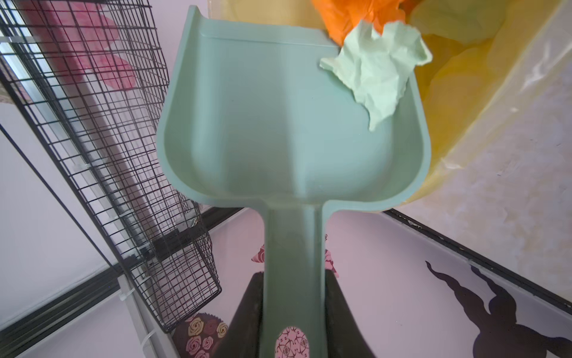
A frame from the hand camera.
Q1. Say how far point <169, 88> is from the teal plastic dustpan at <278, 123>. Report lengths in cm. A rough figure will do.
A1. 7 centimetres

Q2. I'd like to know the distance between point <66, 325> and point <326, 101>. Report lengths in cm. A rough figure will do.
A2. 53 centimetres

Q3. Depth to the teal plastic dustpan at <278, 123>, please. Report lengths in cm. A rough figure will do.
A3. 14 centimetres

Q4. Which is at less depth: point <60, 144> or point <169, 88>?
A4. Point <169, 88>

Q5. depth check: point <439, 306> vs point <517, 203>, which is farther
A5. Point <439, 306>

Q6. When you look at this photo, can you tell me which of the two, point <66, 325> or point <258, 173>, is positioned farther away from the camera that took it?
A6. Point <66, 325>

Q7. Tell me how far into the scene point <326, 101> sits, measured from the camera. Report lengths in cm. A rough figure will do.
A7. 14 centimetres

